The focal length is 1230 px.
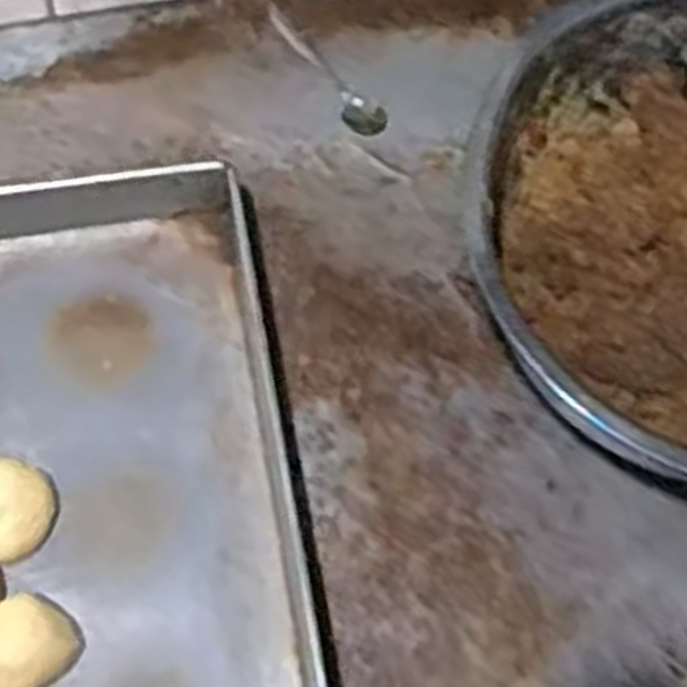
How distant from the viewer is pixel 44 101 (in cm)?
91.1

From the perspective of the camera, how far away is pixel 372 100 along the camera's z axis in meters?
0.906

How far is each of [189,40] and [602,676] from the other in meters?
0.540

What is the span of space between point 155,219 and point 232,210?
5.4 centimetres

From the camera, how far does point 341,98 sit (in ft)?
2.980

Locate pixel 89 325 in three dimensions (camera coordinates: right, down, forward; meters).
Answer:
(-0.172, -0.012, 0.816)

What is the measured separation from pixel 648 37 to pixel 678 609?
375mm

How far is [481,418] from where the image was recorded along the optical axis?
2.704 ft

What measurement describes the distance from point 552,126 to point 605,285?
118mm

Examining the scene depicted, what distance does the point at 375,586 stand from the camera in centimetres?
78.5

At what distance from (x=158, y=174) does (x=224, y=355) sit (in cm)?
13.7

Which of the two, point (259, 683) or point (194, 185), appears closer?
point (259, 683)

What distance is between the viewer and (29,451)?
0.791 meters

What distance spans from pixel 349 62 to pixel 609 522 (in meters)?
0.378

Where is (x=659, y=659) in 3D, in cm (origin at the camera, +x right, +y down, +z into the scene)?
(18.7, 18.9, 78.7)

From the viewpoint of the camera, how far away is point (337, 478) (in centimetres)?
80.0

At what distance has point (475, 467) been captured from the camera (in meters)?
0.816

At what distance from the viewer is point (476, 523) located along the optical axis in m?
0.806

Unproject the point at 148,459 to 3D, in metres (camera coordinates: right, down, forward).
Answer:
(-0.126, 0.074, 0.790)
